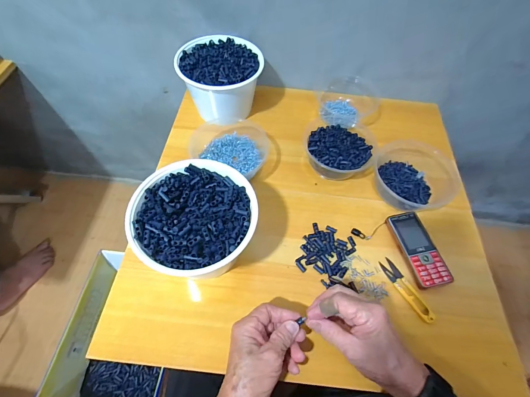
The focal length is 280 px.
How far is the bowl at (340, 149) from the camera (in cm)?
53.9
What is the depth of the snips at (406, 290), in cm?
43.5
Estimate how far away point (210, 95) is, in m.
0.54
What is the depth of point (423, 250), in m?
0.46
